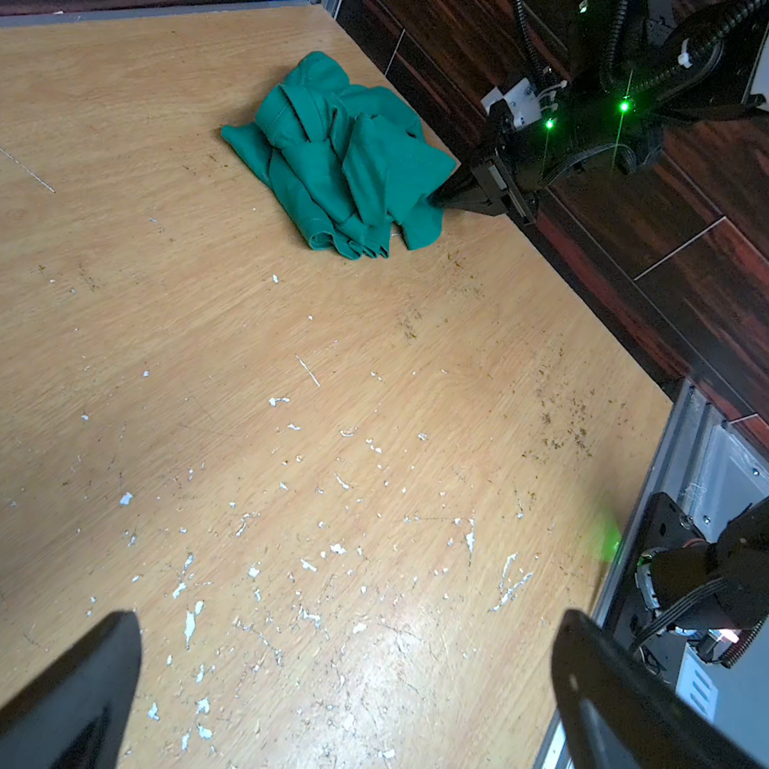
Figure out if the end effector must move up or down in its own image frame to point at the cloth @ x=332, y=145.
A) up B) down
A
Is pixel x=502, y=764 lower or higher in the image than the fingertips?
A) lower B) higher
A
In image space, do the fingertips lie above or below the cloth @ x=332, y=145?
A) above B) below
B
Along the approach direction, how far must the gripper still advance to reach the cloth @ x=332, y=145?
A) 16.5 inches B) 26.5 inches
A
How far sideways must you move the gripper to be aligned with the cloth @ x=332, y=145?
0.3 inches to the right
